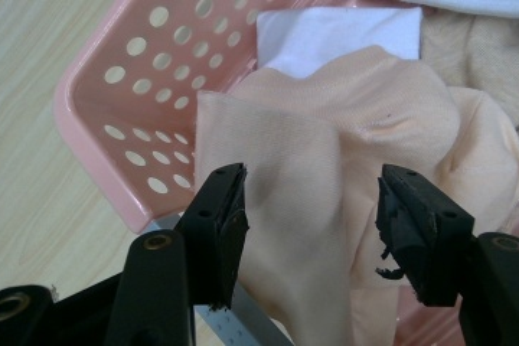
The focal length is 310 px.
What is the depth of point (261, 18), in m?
0.164
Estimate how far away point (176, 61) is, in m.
0.149
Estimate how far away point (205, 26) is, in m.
0.146
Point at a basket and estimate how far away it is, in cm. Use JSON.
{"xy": [169, 48], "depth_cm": 14.0}
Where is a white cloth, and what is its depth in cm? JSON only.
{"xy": [306, 36], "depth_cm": 16.0}
